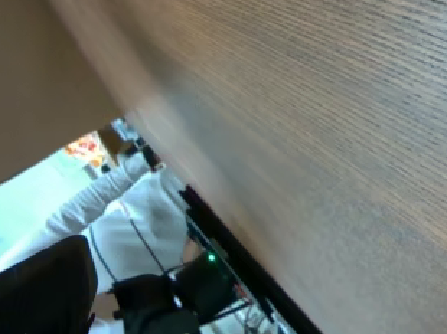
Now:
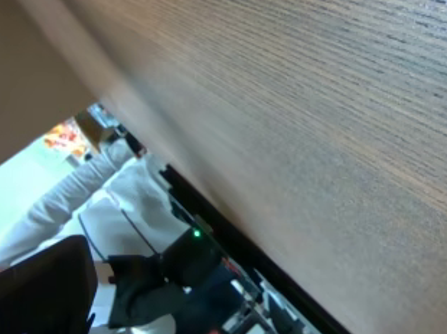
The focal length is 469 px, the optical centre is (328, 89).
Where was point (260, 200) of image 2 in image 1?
[281, 240]
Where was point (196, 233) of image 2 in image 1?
[211, 257]
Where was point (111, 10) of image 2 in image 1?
[159, 46]
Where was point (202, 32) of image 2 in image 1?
[251, 84]
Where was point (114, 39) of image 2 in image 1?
[155, 70]
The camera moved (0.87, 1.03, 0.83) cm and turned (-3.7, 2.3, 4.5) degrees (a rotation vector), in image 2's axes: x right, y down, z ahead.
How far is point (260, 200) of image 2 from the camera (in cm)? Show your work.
Same point in image 1: (281, 240)
Lens distortion: small
Corrected for the turn = (281, 240) rotated by (3.7, -2.3, -4.5) degrees = (274, 212)
Disparity in x = 274 − 260 = 14 px
Pixels from centre = 274 − 328 = -54 px
Depth = (focal length × move right − pixels from centre × move ahead) / disparity = (469 × 0.87 − (-54) × 0.83) / 14 = (408.03 − (-44.82)) / 14 = 452.85 / 14 = 32.3 cm
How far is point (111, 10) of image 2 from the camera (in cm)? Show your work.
Same point in image 1: (159, 46)
Lens distortion: small
Corrected for the turn = (159, 46) rotated by (3.7, -2.3, -4.5) degrees = (132, 29)
Disparity in x = 132 − 111 = 21 px
Pixels from centre = 132 − 328 = -196 px
Depth = (focal length × move right − pixels from centre × move ahead) / disparity = (469 × 0.87 − (-196) × 0.83) / 21 = (408.03 − (-162.68)) / 21 = 570.71 / 21 = 27.2 cm
